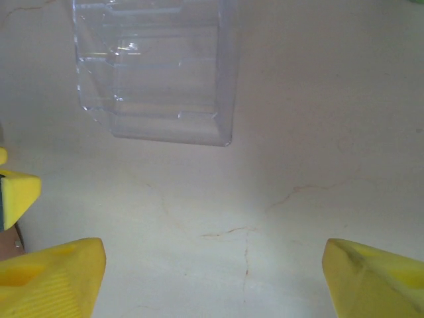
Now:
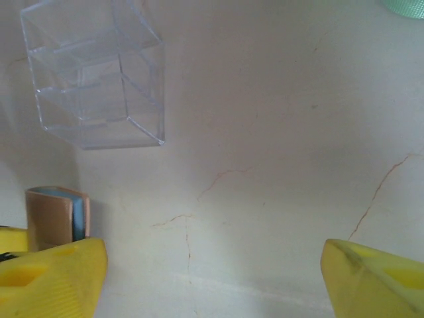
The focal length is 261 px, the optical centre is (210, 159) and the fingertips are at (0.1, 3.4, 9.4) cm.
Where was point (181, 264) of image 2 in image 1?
[236, 280]
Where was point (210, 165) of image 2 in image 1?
[285, 177]
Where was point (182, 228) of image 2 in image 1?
[241, 241]
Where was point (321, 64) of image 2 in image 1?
out of view
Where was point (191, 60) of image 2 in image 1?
[276, 54]
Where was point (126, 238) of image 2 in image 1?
[166, 245]
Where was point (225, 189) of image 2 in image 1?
[301, 205]
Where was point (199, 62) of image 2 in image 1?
[287, 58]
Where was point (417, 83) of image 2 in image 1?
out of view
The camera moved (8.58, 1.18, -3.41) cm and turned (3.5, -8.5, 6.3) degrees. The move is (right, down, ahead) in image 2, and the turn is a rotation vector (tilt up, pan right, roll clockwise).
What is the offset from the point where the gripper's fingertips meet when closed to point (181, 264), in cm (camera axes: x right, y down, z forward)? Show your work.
Match in image 1: (236, 280)
Lens distortion: small
Corrected for the turn = (236, 280) rotated by (-3.5, 8.5, -6.3) degrees = (292, 298)
Parallax in x = 292 - 181 = 111 px
Pixels from centre = 292 - 210 = 82 px
Depth = (focal length * move right - pixels from centre * move ahead) / parallax = (261 * 8.58 - 82 * (-3.41)) / 111 = (2239.38 - (-279.62)) / 111 = 2519 / 111 = 22.7 cm
Right of the camera = (x - centre x) * depth / focal length = (181 - 210) * 22.7 / 261 = -2.5 cm
Down from the camera = (y - centre y) * depth / focal length = (264 - 159) * 22.7 / 261 = 9.1 cm
From the fingertips = (right, down, depth) - fingertips = (-2.5, 9.1, 22.7) - (0.1, 3.4, 9.4) = (-2.6, 5.7, 13.3) cm
Between the fingers? no
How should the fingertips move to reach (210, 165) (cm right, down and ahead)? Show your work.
Match in image 1: (285, 177)
Lens distortion: small
Corrected for the turn = (285, 177) rotated by (-3.5, 8.5, -6.3) degrees = (332, 183)
Parallax in x = 332 - 210 = 122 px
Pixels from centre = 332 - 210 = 122 px
Depth = (focal length * move right - pixels from centre * move ahead) / parallax = (261 * 8.58 - 122 * (-3.41)) / 122 = (2239.38 - (-416.02)) / 122 = 2655.4 / 122 = 21.8 cm
Right of the camera = (x - centre x) * depth / focal length = (210 - 210) * 21.8 / 261 = 0.0 cm
Down from the camera = (y - centre y) * depth / focal length = (165 - 159) * 21.8 / 261 = 0.5 cm
From the fingertips = (right, down, depth) - fingertips = (0.0, 0.5, 21.8) - (0.1, 3.4, 9.4) = (-0.1, -2.9, 12.4) cm
Between the fingers? no
